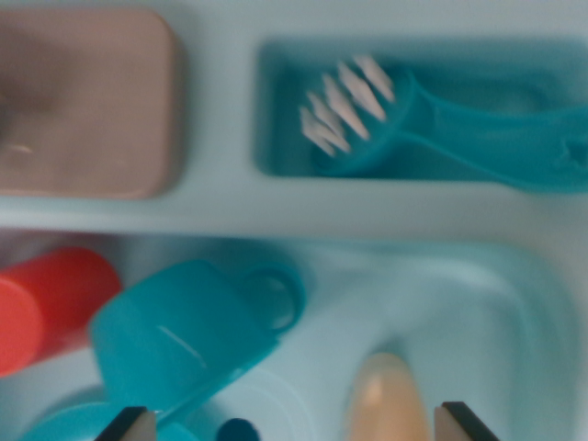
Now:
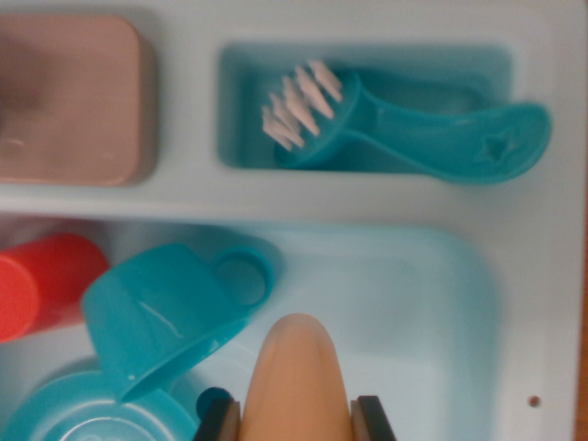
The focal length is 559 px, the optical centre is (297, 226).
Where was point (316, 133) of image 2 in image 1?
[364, 136]
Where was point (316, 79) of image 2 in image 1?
[366, 77]
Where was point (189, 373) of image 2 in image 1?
[208, 402]
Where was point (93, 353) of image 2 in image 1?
[100, 381]
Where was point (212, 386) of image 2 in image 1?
[234, 417]
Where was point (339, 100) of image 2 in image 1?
[391, 100]
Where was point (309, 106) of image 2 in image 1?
[355, 106]
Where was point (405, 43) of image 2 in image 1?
[471, 33]
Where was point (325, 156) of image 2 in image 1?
[374, 163]
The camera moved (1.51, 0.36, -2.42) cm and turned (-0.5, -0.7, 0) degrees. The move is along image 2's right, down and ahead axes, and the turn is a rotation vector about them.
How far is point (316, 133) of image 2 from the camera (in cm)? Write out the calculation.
Match in image 1: (364, 136)
Lens distortion: small
Corrected for the turn = (364, 136) rotated by (0.5, 0.7, 0) degrees = (371, 131)
Disparity in x = 371 - 316 = 55 px
Pixels from centre = 371 - 297 = 74 px
Depth = (focal length * move right - pixels from centre * move ahead) / disparity = (559 * 1.51 - 74 * (-2.42)) / 55 = (844.09 - (-179.08)) / 55 = 1023.17 / 55 = 18.6 cm
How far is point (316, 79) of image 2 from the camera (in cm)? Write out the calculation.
Match in image 1: (366, 77)
Lens distortion: small
Corrected for the turn = (366, 77) rotated by (0.5, 0.7, 0) degrees = (373, 72)
Disparity in x = 373 - 316 = 57 px
Pixels from centre = 373 - 297 = 76 px
Depth = (focal length * move right - pixels from centre * move ahead) / disparity = (559 * 1.51 - 76 * (-2.42)) / 57 = (844.09 - (-183.92)) / 57 = 1028.01 / 57 = 18.0 cm
